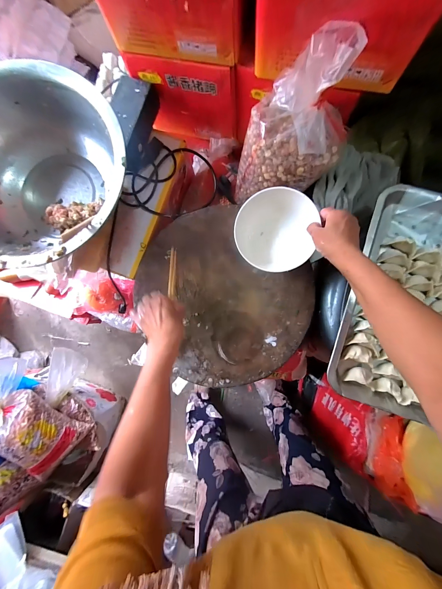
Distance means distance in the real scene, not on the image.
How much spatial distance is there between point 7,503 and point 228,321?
1013mm

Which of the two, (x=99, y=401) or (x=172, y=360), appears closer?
(x=172, y=360)

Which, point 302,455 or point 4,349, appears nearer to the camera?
point 302,455

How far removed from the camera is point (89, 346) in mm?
1186

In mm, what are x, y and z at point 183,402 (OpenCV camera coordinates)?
(-182, 520, 1122)

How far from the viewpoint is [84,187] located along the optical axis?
1.508 ft

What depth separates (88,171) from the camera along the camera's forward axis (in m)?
0.462

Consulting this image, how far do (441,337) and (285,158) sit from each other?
0.345 metres

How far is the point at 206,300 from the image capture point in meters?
0.507

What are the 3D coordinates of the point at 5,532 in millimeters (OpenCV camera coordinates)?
(-610, 674, 660)

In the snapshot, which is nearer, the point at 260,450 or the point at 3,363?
the point at 3,363

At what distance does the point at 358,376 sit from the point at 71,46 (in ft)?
5.347

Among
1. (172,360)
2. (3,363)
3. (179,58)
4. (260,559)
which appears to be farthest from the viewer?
(3,363)

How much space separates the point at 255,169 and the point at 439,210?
1.122 feet

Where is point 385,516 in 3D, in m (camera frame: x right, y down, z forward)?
(0.722, 0.975, 1.023)

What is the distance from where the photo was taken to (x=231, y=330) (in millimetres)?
500

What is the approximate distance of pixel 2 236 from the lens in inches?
16.35

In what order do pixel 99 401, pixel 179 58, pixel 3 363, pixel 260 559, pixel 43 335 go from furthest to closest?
1. pixel 43 335
2. pixel 99 401
3. pixel 3 363
4. pixel 179 58
5. pixel 260 559

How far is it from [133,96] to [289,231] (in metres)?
0.412

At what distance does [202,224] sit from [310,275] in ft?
0.822

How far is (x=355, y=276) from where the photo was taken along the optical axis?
329 mm

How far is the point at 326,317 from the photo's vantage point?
473 millimetres

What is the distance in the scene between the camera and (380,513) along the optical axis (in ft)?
3.385
